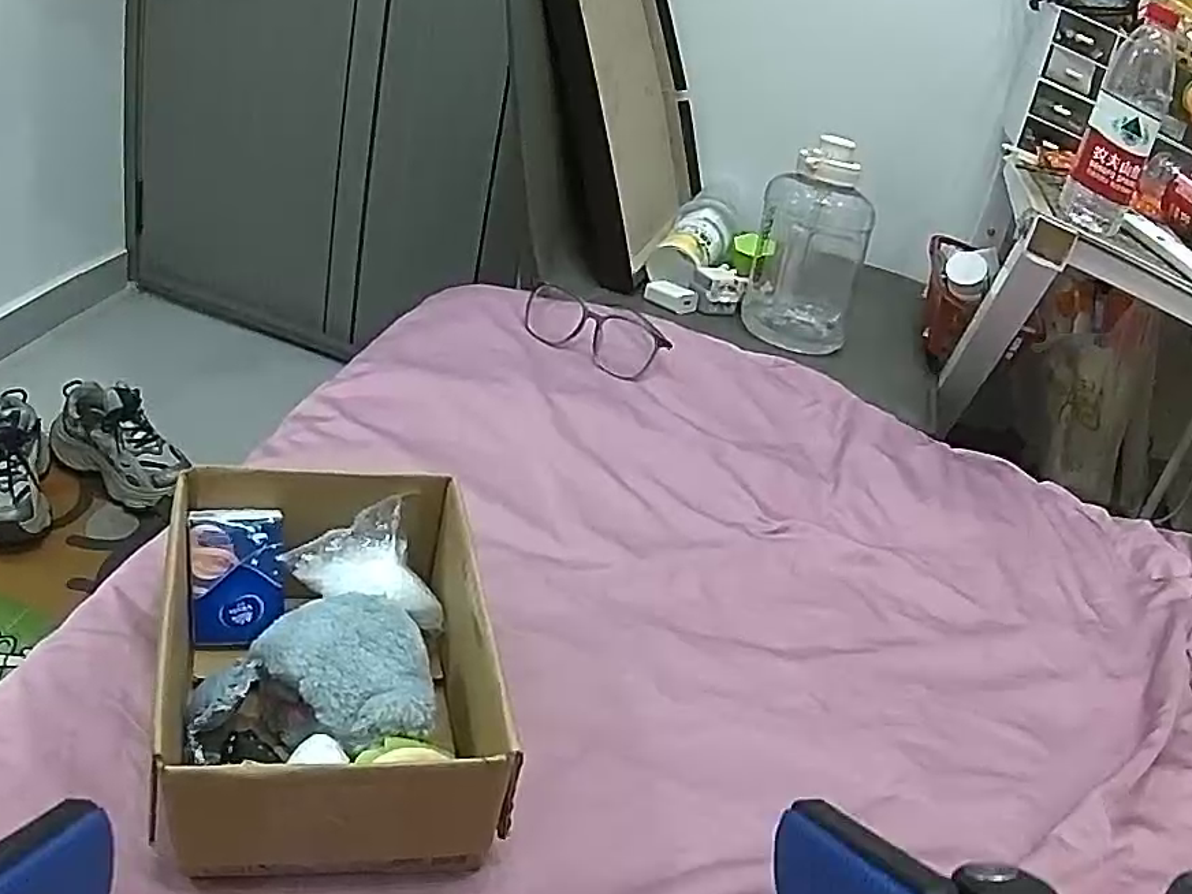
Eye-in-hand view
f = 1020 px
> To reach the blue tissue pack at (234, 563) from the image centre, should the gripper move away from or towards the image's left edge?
towards
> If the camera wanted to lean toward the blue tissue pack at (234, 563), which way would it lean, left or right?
left
